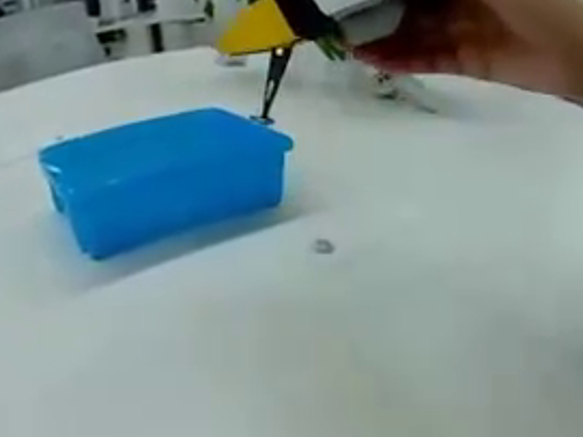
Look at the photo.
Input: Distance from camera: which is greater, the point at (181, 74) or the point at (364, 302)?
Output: The point at (181, 74)
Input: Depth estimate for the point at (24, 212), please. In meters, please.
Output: Around 0.345 meters
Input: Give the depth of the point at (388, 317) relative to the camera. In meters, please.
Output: Around 0.252 meters
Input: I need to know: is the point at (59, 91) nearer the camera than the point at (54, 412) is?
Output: No
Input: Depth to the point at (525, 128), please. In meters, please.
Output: Around 0.753 meters
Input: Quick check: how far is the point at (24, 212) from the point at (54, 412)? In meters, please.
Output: Around 0.231 meters
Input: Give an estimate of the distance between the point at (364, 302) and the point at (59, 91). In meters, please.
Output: Around 0.762 meters
